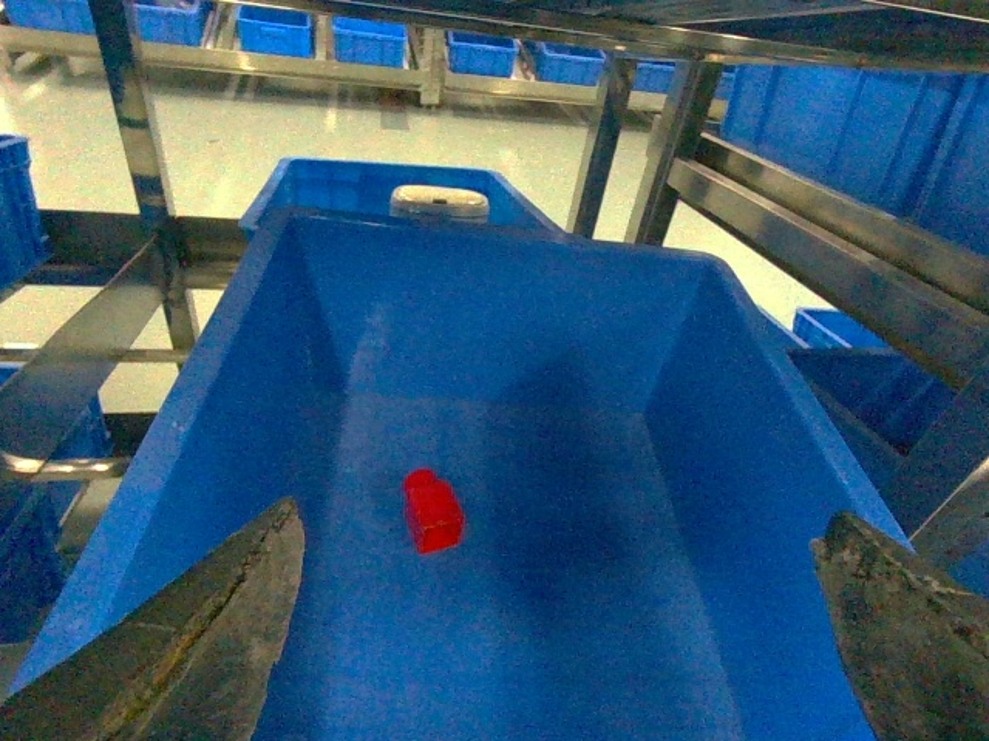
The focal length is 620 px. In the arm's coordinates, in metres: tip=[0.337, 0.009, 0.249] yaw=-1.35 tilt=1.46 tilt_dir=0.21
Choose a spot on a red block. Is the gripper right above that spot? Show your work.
Red block: pixel (433, 511)
Spot straight below the gripper: below the picture
Gap right in the picture: about -0.032 m
Gap up in the picture: about 0.237 m
Picture right, in the arm's axes = (cos(yaw), sin(yaw)) = (cos(-1.35), sin(-1.35)) = (0.219, -0.976)
Picture up, in the arm's axes = (-sin(yaw), cos(yaw)) = (0.976, 0.219)
Move = gap right * picture right + gap up * picture up = -0.032 * (0.219, -0.976) + 0.237 * (0.976, 0.219) = (0.224, 0.083) m
Goal = tip + move = (0.337, 0.009) + (0.224, 0.083) = (0.561, 0.092) m
Length of the move = sqrt(0.224^2 + 0.083^2) = 0.239 m
Lined up (within 0.02 m)? 0.239 >= 0.02, so no
